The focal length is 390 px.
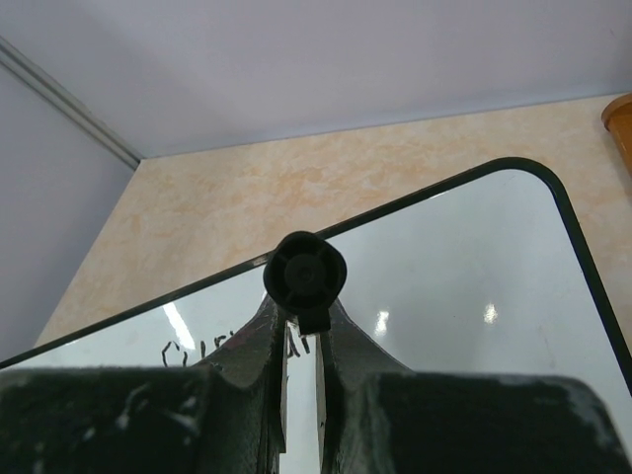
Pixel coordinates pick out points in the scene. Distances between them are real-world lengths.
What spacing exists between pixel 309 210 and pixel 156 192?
0.37 m

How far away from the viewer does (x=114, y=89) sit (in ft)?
2.22

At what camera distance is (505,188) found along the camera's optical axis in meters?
0.18

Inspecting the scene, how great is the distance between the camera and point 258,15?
0.47 m

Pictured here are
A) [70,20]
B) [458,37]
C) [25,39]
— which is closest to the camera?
[458,37]

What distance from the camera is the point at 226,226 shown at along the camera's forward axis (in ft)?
1.93

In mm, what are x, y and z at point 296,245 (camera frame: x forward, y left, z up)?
(82, 4, -1)

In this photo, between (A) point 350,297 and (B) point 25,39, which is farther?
(B) point 25,39

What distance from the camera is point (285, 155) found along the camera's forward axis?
0.61 metres

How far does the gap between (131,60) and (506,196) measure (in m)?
0.62

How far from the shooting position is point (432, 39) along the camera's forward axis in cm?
43.4

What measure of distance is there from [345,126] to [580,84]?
0.30 meters

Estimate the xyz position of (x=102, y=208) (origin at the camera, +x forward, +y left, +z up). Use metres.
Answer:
(0.815, 0.453, 0.067)

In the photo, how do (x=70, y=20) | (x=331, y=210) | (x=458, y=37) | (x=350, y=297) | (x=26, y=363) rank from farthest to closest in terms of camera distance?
(x=70, y=20), (x=331, y=210), (x=458, y=37), (x=26, y=363), (x=350, y=297)

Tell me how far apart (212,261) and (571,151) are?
18.31 inches

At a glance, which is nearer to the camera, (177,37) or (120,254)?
(177,37)

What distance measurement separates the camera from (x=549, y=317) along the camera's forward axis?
0.18 metres

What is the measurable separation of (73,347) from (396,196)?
362 millimetres

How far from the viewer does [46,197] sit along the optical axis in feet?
2.38

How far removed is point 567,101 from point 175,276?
0.56 metres

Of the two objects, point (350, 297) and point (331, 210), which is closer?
point (350, 297)

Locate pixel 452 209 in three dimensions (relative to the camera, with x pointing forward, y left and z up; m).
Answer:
(0.186, -0.066, 0.015)

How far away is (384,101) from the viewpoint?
0.53 meters
